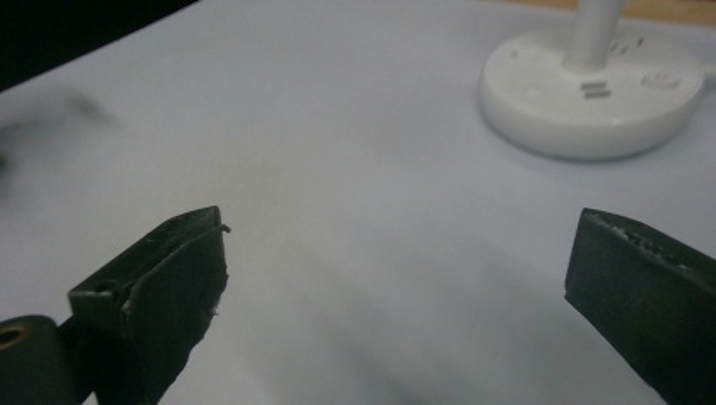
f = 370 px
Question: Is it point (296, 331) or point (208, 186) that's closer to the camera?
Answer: point (296, 331)

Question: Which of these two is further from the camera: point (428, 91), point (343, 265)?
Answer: point (428, 91)

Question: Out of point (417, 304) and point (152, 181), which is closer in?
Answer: point (417, 304)

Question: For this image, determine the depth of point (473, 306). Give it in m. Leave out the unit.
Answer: 0.168

